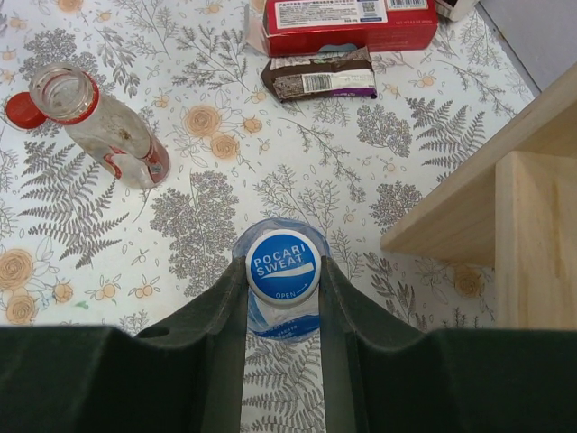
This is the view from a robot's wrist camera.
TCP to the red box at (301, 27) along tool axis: 0.319 m
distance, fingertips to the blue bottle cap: 0.013 m
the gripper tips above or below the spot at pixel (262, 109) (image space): below
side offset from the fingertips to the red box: right 0.013 m
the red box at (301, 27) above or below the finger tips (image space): above
